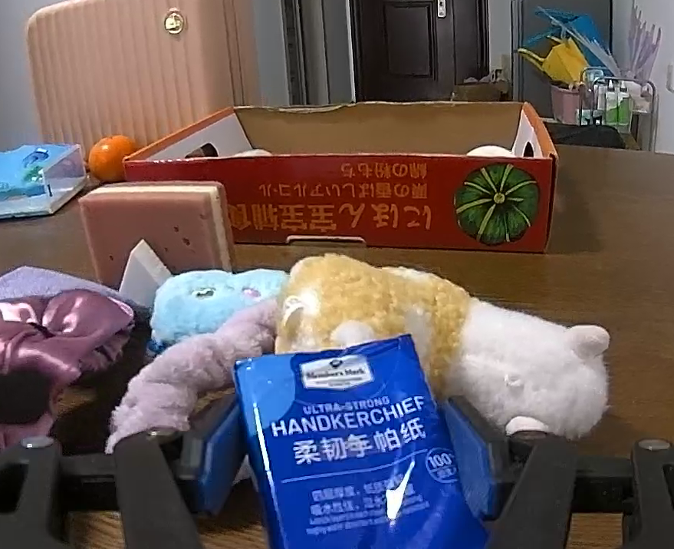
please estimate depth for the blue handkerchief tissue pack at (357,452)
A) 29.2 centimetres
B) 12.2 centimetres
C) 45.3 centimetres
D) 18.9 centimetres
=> B
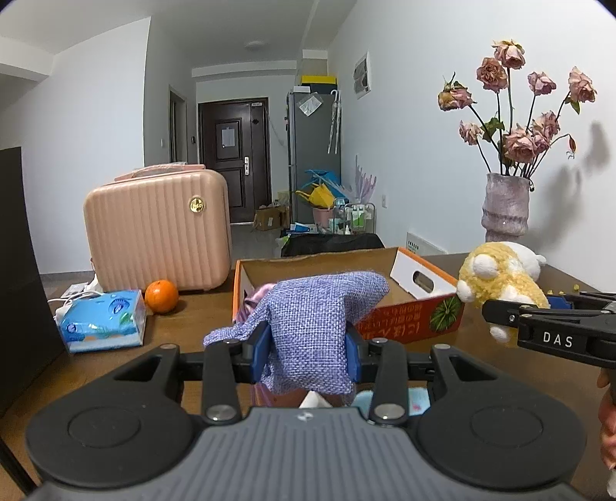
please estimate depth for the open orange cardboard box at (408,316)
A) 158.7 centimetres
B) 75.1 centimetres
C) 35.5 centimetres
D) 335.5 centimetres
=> C
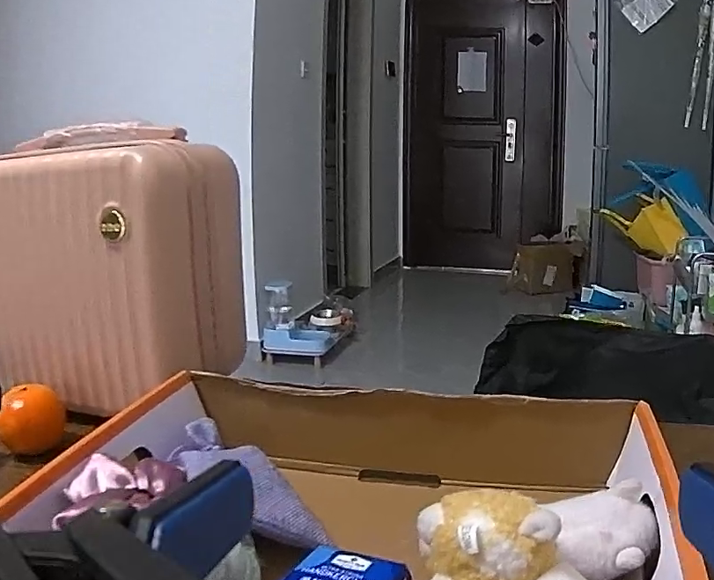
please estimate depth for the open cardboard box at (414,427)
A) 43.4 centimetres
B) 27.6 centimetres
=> A
